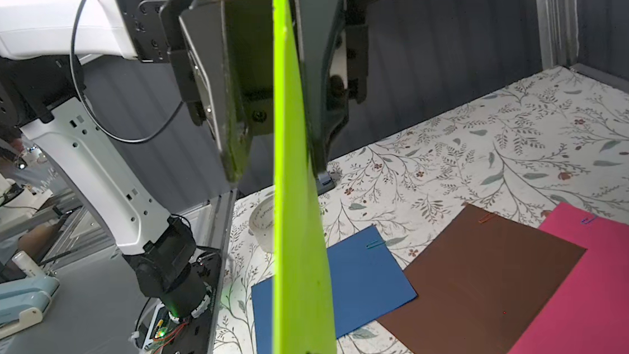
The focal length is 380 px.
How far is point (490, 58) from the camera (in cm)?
77.6
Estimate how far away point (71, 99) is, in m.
0.436
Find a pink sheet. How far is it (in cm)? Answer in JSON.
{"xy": [593, 348], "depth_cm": 33.6}
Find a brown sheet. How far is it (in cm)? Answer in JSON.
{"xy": [488, 272], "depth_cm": 43.8}
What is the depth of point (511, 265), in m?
0.433
